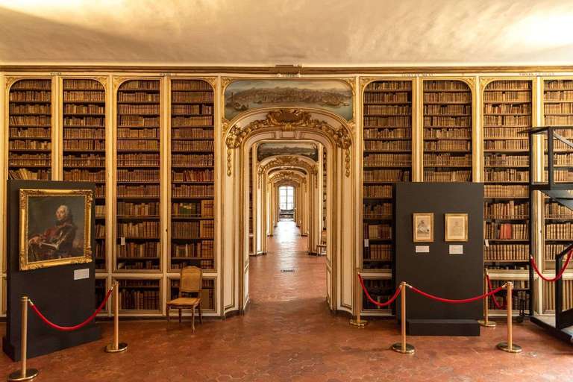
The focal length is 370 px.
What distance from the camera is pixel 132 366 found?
15.3 ft

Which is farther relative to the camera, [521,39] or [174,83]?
[174,83]

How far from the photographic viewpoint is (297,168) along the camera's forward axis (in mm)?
19844

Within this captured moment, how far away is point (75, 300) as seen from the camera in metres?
5.42

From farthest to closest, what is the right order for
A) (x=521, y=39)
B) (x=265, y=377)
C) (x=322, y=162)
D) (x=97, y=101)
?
(x=322, y=162) > (x=97, y=101) > (x=521, y=39) > (x=265, y=377)

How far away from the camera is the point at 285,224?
33.1m

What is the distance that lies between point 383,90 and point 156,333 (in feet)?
18.6

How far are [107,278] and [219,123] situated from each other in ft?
11.1

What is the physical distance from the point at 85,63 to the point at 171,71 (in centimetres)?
148

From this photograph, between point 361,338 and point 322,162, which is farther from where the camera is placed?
point 322,162

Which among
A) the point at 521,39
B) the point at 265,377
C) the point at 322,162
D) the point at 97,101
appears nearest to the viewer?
the point at 265,377

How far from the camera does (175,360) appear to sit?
4.83m

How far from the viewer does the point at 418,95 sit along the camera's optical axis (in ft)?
21.6

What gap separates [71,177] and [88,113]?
118cm

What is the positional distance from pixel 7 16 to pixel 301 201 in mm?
21708

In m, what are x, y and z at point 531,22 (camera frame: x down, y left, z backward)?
(-2.31, -3.36, -5.00)

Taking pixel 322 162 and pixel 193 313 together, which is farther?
pixel 322 162

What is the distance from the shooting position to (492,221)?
260 inches

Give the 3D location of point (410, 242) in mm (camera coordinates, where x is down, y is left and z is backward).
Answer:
(832, -2022, -5949)

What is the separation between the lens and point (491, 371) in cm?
451

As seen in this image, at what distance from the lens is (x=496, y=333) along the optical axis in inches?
228

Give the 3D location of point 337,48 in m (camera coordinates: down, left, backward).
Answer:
(-2.28, -0.82, -5.86)

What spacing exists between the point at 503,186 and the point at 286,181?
26.7 meters
